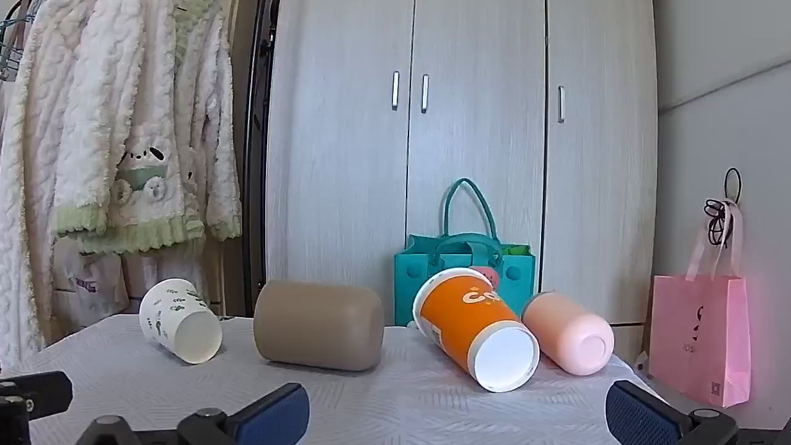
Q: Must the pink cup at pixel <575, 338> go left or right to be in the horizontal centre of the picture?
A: left
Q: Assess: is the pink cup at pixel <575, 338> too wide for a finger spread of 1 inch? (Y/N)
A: Y
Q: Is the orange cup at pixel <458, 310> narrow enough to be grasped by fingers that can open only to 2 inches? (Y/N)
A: N
